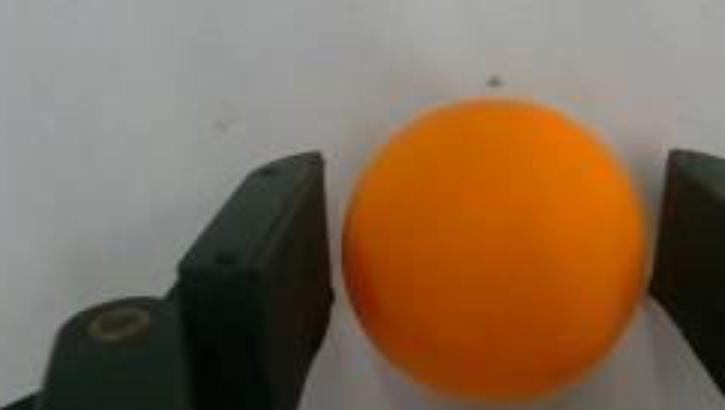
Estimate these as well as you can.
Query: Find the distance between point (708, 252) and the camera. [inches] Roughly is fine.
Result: About 3 inches.
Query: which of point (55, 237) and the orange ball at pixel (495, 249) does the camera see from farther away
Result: Point (55, 237).
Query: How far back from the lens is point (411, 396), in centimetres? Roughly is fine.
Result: About 11 centimetres.
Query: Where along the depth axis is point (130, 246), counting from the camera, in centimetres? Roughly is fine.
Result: About 12 centimetres.
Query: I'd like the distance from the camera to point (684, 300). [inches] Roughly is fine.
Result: About 3 inches.
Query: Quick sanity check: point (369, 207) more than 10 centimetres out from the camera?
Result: No.
